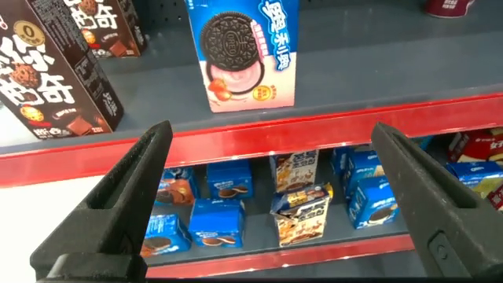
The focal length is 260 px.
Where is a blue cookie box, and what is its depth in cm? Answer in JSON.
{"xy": [217, 217], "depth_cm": 54.8}
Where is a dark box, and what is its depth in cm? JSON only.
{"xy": [58, 95], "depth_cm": 24.1}
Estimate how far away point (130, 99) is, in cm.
32.0
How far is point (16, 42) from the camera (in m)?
0.206
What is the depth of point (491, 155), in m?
0.625
